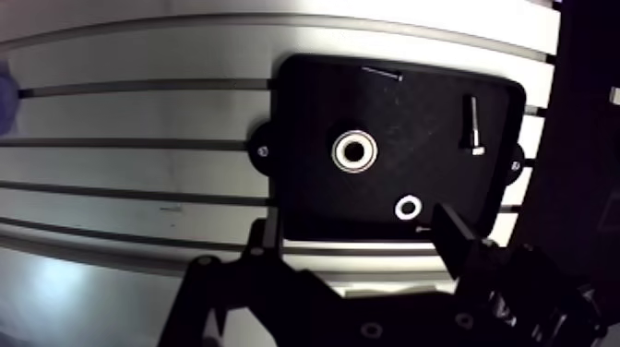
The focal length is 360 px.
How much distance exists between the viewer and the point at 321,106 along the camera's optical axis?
262 millimetres

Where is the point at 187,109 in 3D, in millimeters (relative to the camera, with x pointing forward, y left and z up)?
(267, 86, 54)

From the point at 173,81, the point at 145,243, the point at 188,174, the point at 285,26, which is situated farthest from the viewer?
the point at 145,243

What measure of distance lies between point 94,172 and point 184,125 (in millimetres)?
106

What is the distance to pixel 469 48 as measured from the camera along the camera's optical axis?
0.243 m

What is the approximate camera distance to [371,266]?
12.97 inches

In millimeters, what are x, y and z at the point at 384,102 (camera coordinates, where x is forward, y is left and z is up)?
(261, -67, 57)

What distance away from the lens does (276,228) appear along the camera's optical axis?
0.146 m

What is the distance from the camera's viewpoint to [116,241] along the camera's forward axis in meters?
0.324

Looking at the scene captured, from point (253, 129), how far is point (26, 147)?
0.789ft

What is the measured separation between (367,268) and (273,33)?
22.8cm

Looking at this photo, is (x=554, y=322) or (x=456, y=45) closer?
(x=554, y=322)

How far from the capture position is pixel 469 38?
0.244 meters

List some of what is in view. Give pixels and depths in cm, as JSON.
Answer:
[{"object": "bearing", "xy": [355, 150], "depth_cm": 27.1}, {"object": "thin pin", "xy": [382, 73], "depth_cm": 24.7}, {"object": "washer", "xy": [407, 207], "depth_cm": 29.5}, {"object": "bolt", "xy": [473, 125], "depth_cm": 25.5}, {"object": "black tray", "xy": [314, 101], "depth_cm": 26.0}]

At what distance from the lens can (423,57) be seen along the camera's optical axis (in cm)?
24.8

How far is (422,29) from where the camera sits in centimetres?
24.4

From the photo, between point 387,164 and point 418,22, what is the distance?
116 millimetres

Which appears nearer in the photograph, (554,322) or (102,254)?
(554,322)
